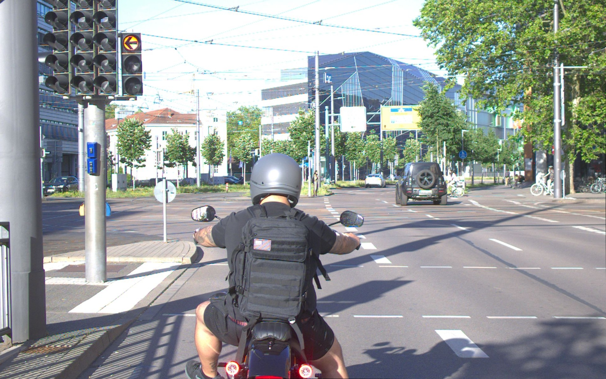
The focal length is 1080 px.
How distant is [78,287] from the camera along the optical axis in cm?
1349

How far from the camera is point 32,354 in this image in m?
8.24

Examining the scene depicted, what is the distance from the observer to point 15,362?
7812 millimetres

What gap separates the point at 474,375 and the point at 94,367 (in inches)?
114

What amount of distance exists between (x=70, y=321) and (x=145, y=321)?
2.45ft

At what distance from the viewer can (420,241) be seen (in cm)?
2250

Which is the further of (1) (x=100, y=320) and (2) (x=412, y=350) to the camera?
(1) (x=100, y=320)

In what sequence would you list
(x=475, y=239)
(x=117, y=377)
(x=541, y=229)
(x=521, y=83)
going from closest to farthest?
(x=117, y=377), (x=475, y=239), (x=541, y=229), (x=521, y=83)

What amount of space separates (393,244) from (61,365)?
14202 mm

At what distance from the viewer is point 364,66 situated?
43.3 metres

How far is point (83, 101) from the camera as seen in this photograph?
1390cm

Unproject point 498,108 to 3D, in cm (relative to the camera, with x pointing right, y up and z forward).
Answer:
(1273, 494, 6973)

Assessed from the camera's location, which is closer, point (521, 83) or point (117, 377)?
point (117, 377)

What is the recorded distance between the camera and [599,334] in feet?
33.9

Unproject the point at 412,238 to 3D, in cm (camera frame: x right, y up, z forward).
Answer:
(243, -114, 2355)

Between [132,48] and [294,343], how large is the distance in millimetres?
9456

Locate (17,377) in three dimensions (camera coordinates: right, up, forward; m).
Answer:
(-1.94, -1.30, 7.38)

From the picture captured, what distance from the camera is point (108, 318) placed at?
10.8m

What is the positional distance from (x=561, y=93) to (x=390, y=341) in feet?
198

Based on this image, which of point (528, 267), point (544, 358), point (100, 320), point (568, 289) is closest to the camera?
point (544, 358)

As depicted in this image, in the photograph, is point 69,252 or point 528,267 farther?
point 69,252

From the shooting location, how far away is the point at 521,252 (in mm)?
20272

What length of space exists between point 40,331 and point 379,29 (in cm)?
2623
